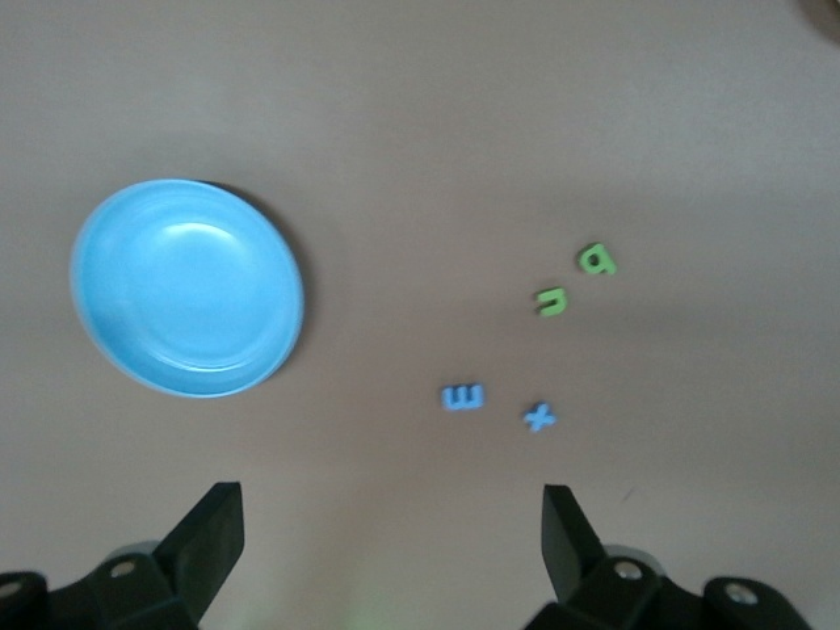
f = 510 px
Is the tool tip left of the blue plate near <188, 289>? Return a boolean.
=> False
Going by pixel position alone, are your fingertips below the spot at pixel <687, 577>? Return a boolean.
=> False
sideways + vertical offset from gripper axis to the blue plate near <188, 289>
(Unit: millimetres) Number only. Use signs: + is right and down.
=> (-207, -64)
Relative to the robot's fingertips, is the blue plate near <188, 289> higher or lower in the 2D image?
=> Higher
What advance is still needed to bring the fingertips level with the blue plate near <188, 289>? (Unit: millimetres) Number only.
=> 307
